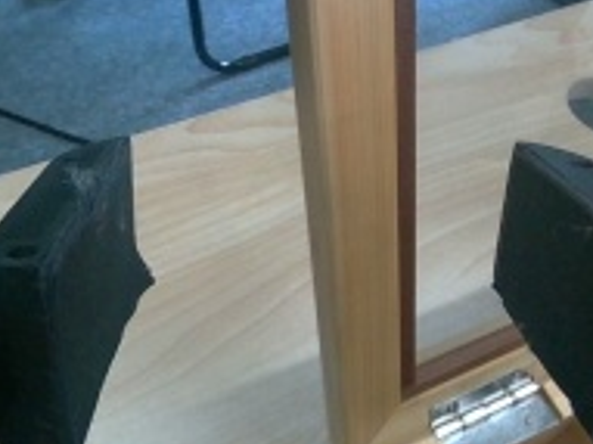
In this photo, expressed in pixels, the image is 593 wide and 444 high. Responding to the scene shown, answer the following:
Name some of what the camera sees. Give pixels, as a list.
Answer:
- glass-paned box lid [355, 107]

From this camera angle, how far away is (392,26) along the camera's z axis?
0.132 meters

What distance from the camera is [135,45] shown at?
1.262 metres

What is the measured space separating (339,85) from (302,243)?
20.1cm

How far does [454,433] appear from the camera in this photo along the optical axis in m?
0.206

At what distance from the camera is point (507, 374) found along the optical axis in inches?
8.34

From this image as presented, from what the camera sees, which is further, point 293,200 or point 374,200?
point 293,200

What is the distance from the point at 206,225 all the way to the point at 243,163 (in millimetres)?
44

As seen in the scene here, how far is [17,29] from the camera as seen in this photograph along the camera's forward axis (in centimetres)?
126.7

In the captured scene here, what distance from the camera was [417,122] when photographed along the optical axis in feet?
0.504

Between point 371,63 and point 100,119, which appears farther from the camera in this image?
point 100,119

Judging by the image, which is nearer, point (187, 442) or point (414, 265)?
point (414, 265)

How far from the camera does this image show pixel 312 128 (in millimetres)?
141

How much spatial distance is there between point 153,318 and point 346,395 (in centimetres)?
14.0

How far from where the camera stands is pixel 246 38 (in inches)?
50.82

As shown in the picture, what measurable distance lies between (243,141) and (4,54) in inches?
41.21

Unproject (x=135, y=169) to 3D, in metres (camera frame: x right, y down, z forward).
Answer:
(-0.085, -0.028, 0.348)

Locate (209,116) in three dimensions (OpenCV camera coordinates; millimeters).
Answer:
(-49, -60, 373)
